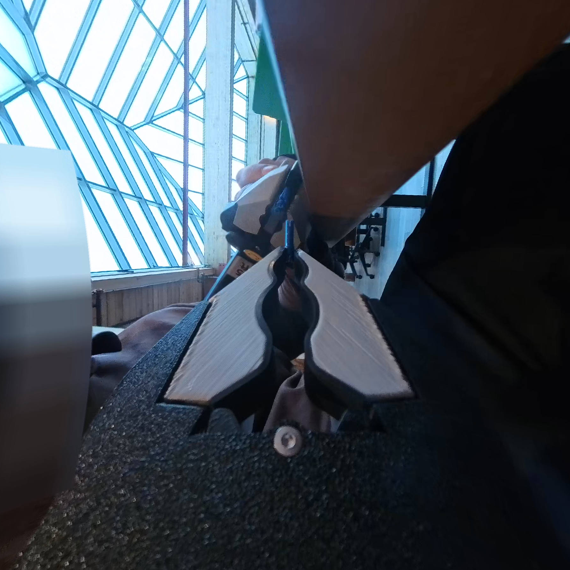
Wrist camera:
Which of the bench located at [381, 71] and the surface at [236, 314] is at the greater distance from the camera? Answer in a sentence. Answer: It would be the surface at [236, 314].
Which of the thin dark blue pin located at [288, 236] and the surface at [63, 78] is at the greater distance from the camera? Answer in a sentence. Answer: It would be the surface at [63, 78].
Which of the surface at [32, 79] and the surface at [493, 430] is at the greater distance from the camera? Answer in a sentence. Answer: It would be the surface at [32, 79].
